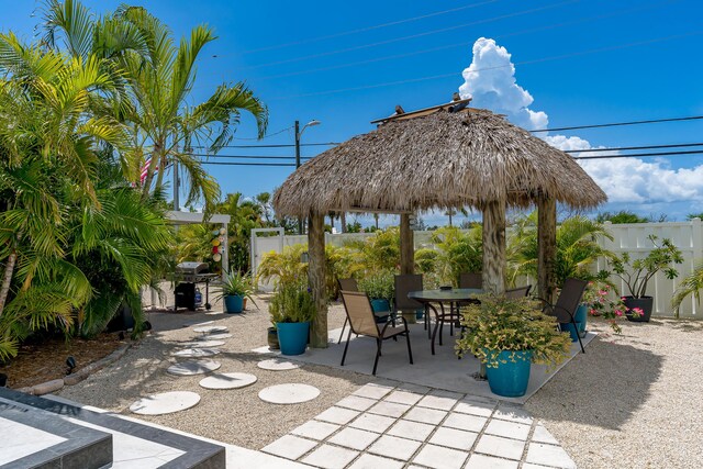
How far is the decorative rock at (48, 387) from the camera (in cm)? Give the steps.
Endpoints: (32, 392), (64, 382)
Real span ≈ 35.6 cm
Span in the image = sqrt((64 - 32)^2 + (392 - 382)^2) = 34 px
Focal length ≈ 470 px
Depth = focal length * real span / span in the image = 470 * 35.6 / 34 = 492.1 cm
